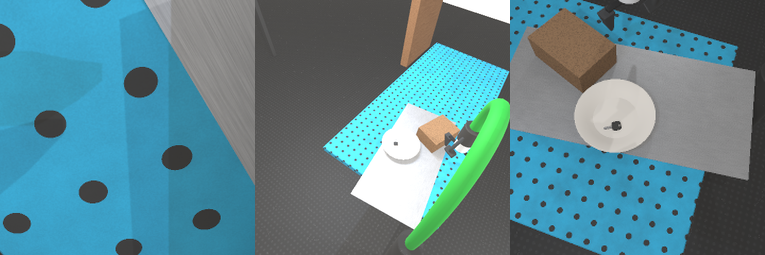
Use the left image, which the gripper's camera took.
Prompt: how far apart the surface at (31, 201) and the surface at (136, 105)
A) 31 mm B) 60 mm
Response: B

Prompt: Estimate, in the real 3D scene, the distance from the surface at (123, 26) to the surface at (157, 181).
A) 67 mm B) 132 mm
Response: A

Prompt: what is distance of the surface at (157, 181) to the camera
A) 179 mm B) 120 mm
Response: A

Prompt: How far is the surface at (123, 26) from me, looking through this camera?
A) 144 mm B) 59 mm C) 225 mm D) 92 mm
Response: A

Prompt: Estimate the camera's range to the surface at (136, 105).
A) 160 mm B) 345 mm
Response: A

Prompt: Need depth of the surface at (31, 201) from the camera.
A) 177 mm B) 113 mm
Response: A

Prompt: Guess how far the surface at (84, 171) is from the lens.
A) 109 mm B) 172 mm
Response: B

